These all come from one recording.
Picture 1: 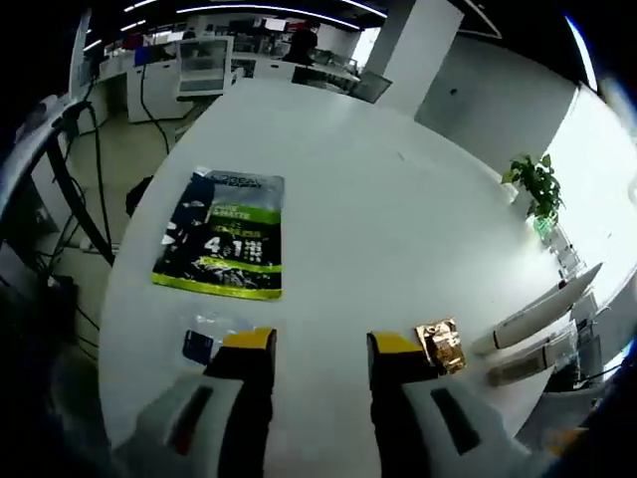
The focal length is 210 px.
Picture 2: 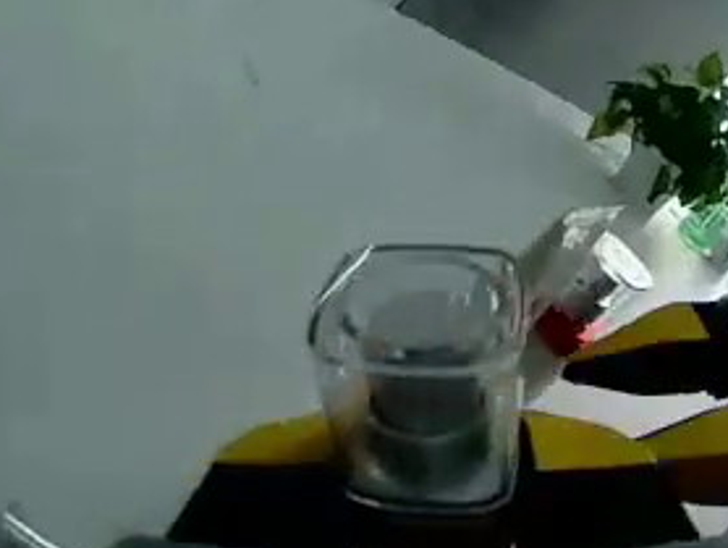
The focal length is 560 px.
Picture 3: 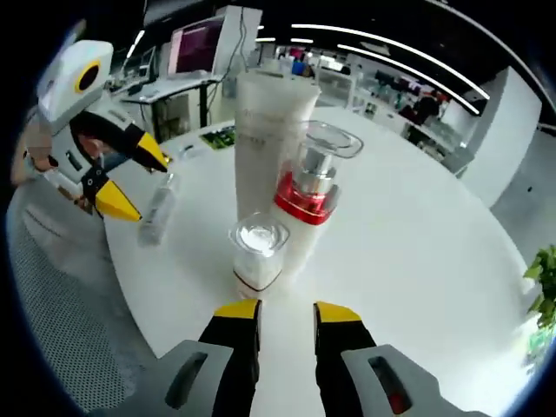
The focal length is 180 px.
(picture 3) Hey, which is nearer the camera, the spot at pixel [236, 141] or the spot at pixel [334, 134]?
the spot at pixel [334, 134]
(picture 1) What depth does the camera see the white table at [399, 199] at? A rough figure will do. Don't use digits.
thirty-two centimetres
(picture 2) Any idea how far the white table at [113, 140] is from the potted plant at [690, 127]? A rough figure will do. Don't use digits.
one hundred six centimetres
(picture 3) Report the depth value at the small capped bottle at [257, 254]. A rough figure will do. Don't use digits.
ten centimetres
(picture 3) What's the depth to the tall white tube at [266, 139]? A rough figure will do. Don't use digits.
twelve centimetres
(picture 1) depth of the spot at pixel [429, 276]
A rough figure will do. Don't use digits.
twenty-three centimetres
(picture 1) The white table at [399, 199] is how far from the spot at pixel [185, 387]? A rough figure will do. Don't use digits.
thirty-four centimetres
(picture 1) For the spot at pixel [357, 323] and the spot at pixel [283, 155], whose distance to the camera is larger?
the spot at pixel [283, 155]
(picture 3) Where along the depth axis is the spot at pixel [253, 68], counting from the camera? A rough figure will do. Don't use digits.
two hundred sixty-six centimetres
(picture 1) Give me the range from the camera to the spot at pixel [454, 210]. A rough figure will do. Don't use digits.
thirty-seven centimetres
